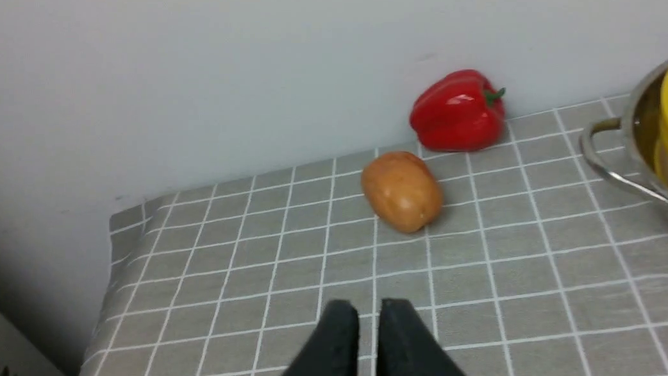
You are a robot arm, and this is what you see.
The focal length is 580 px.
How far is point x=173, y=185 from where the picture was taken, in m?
0.668 m.
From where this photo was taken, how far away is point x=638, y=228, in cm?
43.9 cm.
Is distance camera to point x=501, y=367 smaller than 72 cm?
Yes.
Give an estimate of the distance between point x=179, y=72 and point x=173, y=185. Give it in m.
0.146 m.
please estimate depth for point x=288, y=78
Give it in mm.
579 mm.
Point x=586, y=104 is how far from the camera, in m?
0.579 m.
